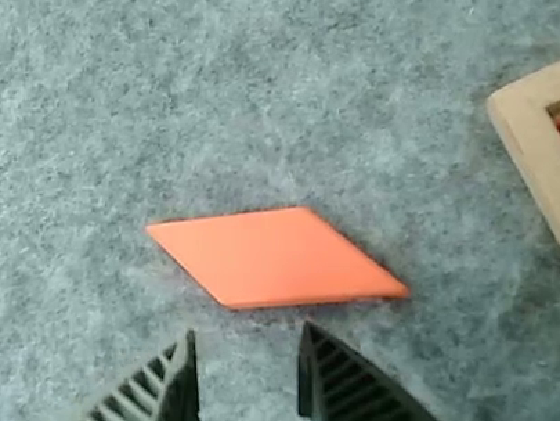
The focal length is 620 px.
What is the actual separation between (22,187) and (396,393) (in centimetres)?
13.9

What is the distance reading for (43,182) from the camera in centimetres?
19.4

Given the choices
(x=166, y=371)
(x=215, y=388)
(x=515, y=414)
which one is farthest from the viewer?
(x=215, y=388)

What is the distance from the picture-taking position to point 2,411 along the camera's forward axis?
0.571 feet

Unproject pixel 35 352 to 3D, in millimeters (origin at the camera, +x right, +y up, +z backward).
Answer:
(-71, -41, -177)

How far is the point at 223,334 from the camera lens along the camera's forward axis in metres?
0.162

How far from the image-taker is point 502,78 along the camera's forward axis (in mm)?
162

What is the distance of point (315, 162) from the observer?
0.556ft

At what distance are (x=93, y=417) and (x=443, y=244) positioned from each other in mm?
94

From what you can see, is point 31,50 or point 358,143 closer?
point 358,143

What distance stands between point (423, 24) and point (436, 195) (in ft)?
0.157

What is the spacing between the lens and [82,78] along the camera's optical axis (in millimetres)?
202

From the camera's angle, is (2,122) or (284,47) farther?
(2,122)

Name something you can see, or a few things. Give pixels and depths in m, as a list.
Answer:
- orange parallelogram [275, 258]: 0.156 m

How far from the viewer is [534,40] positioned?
163 mm

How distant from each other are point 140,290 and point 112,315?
0.011 m

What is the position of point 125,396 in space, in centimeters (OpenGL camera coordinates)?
(-2.6, -3.1, -10.2)

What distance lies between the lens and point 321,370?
0.119m
